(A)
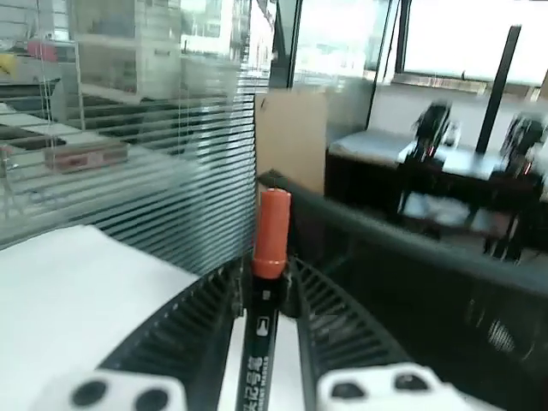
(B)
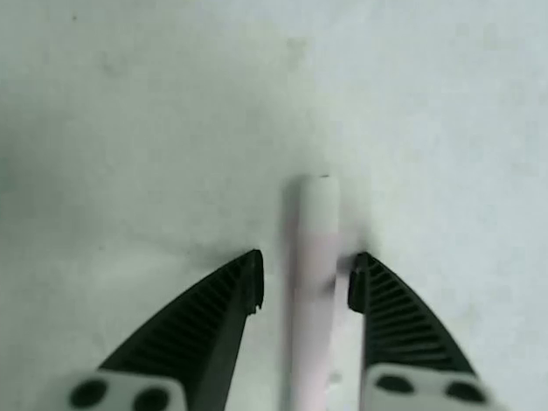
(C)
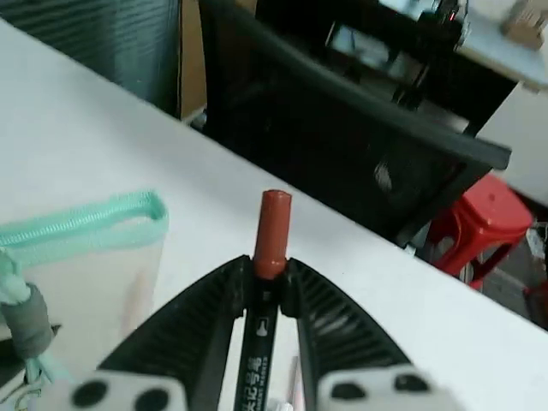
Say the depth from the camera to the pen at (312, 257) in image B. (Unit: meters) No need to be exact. 0.16 m
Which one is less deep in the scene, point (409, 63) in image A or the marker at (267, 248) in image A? the marker at (267, 248) in image A
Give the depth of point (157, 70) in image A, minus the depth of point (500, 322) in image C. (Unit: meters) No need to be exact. 0.30 m
